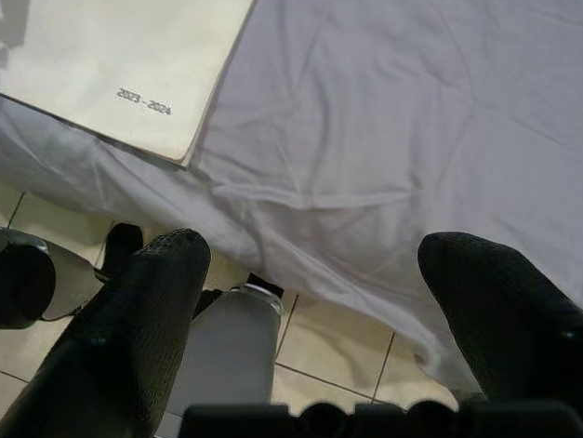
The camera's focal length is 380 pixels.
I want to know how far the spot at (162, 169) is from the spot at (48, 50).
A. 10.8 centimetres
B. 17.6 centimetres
A
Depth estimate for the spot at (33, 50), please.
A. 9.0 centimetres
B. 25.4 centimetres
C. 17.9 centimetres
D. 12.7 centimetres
B
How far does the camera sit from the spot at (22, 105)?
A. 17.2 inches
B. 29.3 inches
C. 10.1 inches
C
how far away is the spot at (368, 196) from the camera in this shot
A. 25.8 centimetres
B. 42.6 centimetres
A
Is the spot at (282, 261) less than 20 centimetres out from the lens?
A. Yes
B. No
B
